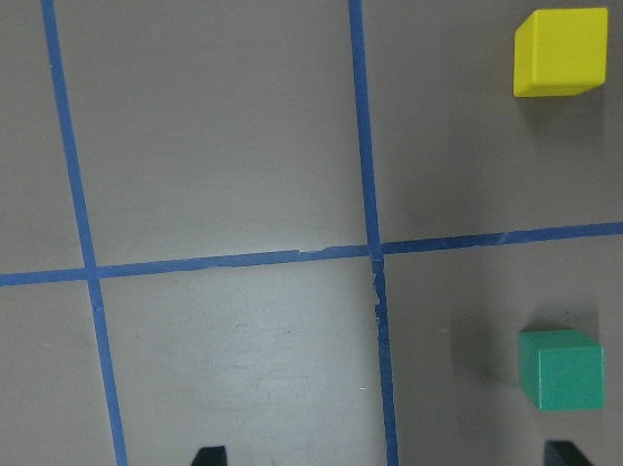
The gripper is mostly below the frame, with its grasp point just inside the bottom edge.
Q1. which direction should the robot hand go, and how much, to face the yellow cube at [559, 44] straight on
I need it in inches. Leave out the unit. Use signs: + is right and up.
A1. 5.3, 7.4

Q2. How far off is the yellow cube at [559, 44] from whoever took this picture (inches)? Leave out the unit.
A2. 13.8

